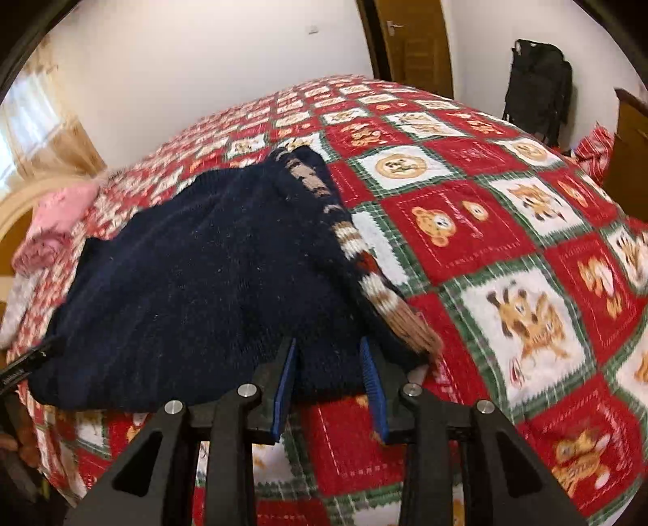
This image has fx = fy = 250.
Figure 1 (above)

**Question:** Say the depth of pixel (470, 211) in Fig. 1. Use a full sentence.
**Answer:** The range from the camera to pixel (470, 211) in Fig. 1 is 6.8 inches.

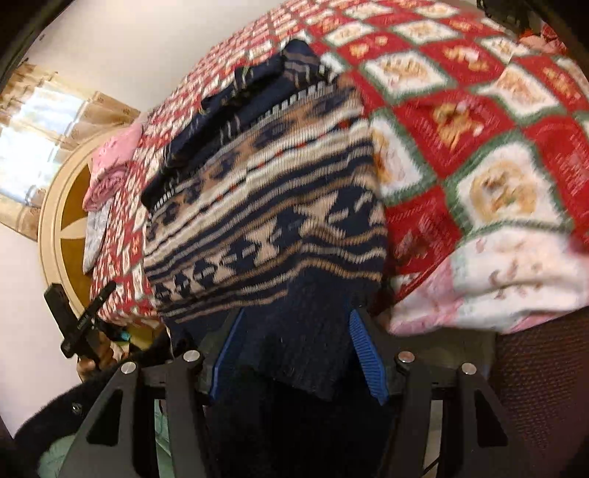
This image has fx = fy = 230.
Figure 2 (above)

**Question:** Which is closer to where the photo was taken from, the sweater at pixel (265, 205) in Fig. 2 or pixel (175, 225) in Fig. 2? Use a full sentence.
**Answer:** Between the sweater at pixel (265, 205) in Fig. 2 and pixel (175, 225) in Fig. 2, the one that comes first in depth is the sweater at pixel (265, 205) in Fig. 2.

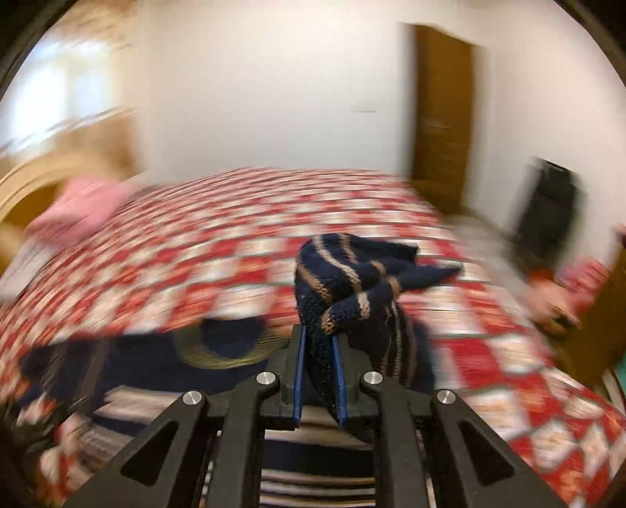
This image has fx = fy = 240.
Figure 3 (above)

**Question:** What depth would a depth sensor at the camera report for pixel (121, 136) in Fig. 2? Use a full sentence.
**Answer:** The z-distance from the camera to pixel (121, 136) in Fig. 2 is 41.3 inches.

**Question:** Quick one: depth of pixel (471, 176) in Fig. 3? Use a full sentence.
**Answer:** From where the picture was taken, pixel (471, 176) in Fig. 3 is about 80.5 inches away.

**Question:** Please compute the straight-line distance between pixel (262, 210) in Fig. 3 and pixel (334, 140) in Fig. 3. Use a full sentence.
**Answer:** The Euclidean distance from pixel (262, 210) in Fig. 3 to pixel (334, 140) in Fig. 3 measures 60.7 inches.

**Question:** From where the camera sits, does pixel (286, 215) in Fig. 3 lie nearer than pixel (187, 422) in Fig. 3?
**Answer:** No.

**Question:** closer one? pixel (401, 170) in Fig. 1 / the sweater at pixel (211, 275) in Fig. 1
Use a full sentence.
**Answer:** Weighing pixel (401, 170) in Fig. 1 against the sweater at pixel (211, 275) in Fig. 1 for camera distance, the nearer is the sweater at pixel (211, 275) in Fig. 1.

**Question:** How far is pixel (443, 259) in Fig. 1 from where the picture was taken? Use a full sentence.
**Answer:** Pixel (443, 259) in Fig. 1 appears at a camera distance of 6.0 inches.

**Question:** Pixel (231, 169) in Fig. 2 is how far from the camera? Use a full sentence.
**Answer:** The estimated depth of pixel (231, 169) in Fig. 2 from the camera is 11.3 inches.

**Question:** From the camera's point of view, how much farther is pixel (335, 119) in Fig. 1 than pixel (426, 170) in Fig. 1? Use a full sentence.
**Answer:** The depth of pixel (335, 119) in Fig. 1 exceeds that of pixel (426, 170) in Fig. 1 by 6.3 inches.

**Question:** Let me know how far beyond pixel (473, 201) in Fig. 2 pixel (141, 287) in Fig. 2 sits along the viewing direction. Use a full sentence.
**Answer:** Pixel (141, 287) in Fig. 2 is farther from the camera than pixel (473, 201) in Fig. 2 by 12.3 inches.

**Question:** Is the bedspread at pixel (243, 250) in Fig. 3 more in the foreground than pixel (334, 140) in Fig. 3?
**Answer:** Yes.

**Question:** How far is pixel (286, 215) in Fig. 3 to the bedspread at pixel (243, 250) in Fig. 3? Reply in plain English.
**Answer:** Straight-line distance, pixel (286, 215) in Fig. 3 to the bedspread at pixel (243, 250) in Fig. 3: 9.2 inches.

